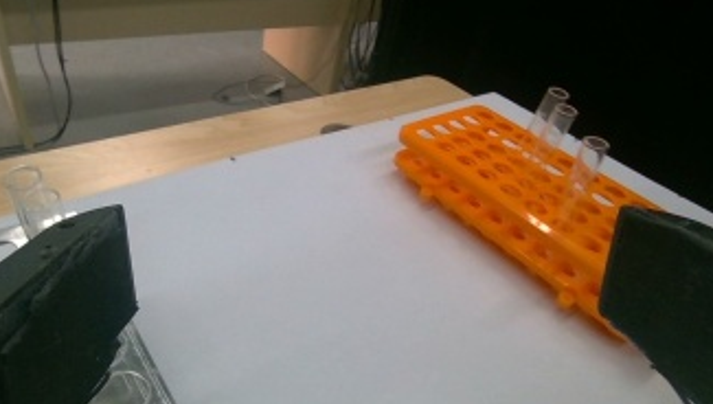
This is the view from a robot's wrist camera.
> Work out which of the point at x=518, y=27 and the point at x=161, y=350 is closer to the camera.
the point at x=161, y=350
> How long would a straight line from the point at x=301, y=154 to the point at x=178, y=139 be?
12.8 centimeters
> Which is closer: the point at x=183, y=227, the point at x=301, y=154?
the point at x=183, y=227
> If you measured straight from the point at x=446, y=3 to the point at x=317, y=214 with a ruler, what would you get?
124.9 centimeters
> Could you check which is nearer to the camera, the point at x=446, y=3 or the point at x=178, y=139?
the point at x=178, y=139
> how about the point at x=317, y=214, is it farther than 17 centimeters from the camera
yes
